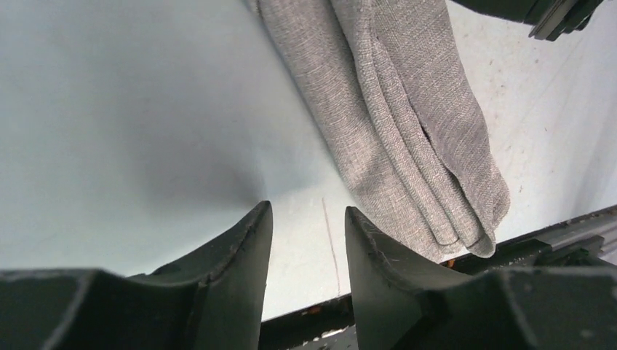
Taking depth into account, the point at (543,72) and the point at (31,71) are 32.1 cm apart.
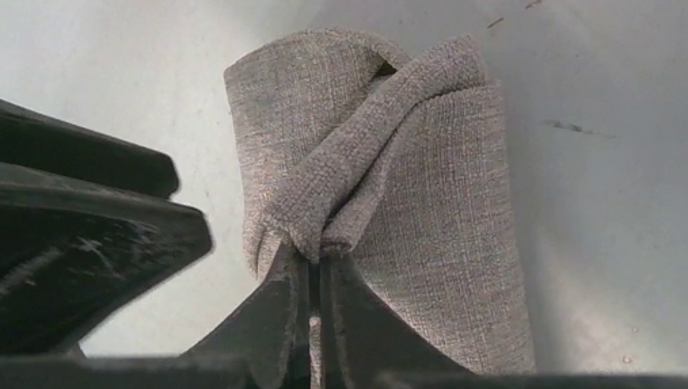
Taking depth into account, the point at (543,156) and the point at (628,278) are 3.7 cm apart.
